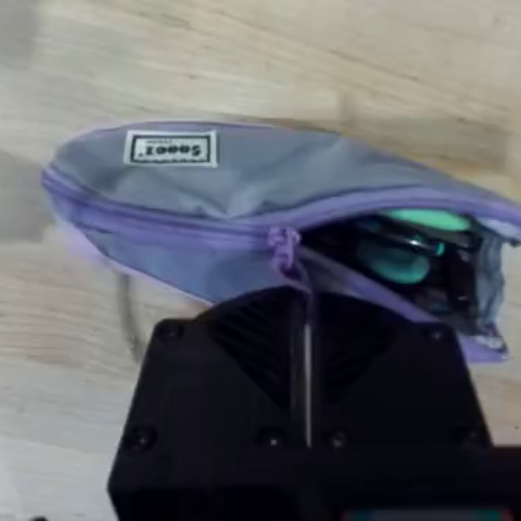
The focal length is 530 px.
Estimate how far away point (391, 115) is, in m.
0.290
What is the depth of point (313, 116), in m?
0.287
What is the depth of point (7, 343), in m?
0.289
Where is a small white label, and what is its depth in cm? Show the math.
Position in the image: (170, 149)
Endpoints: (126, 147), (216, 149)
Size in the image = √((216 - 126)² + (149 - 147)²) = 90 px
True size ≈ 4.0 cm
Distance = focal length · true size / size in the image = 530 · 4.0 / 90 = 23.6 cm
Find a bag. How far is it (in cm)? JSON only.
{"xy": [196, 200], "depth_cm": 21.3}
